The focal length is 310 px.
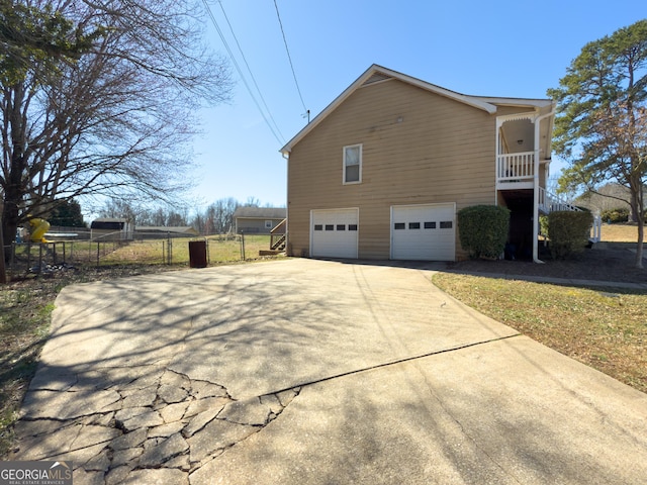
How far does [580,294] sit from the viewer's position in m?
6.11

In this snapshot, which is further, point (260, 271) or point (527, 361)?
point (260, 271)

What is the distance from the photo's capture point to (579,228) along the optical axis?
377 inches

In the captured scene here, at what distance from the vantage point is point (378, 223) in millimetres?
12523

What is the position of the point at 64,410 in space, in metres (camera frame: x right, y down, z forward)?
(-2.02, 1.31, 2.46)

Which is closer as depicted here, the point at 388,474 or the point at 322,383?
the point at 388,474

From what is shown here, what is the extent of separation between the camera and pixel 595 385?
2.64 m

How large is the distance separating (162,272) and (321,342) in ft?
25.2

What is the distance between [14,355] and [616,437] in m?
5.57

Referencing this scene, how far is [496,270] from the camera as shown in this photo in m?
8.98

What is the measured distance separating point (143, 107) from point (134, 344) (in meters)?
11.2

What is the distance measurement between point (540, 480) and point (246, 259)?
42.5 feet

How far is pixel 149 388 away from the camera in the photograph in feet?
8.98

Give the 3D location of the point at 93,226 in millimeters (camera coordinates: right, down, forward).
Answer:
(-38070, -2594, 52094)

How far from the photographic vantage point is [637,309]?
5.03m

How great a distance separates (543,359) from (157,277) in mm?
8466

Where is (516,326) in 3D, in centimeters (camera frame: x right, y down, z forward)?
(253, 111, 413)

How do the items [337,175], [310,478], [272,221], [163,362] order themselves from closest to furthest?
1. [310,478]
2. [163,362]
3. [337,175]
4. [272,221]

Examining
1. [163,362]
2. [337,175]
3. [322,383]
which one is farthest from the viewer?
[337,175]

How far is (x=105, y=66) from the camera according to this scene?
30.6 ft

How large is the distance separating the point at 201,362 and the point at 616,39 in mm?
29830

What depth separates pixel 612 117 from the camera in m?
9.42

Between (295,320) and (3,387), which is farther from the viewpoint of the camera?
(295,320)
